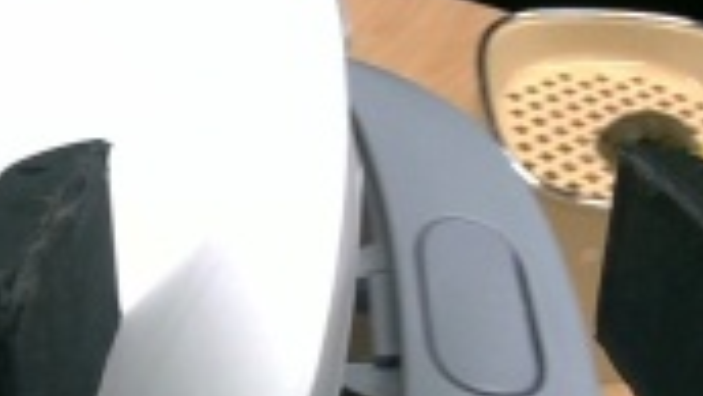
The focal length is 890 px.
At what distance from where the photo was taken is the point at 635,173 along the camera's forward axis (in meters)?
0.10

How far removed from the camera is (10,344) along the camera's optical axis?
0.234ft

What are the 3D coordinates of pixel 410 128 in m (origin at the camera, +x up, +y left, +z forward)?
(0.015, -0.013, 0.196)

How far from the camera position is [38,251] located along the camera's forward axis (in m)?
0.08

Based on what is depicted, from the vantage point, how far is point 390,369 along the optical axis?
154 mm

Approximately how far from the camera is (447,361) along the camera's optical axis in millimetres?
151

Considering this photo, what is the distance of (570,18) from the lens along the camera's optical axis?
45.5cm

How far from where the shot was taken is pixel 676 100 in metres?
0.46

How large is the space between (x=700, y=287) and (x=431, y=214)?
89mm

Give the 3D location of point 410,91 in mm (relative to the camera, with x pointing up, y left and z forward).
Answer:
(24, -13, 208)

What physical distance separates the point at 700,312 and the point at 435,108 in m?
0.12

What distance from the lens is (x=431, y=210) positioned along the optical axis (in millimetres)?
178

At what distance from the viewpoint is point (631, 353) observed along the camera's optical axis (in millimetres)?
105

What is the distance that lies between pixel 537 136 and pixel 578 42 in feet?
0.21

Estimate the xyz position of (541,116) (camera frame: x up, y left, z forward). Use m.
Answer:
(0.039, -0.092, 0.438)
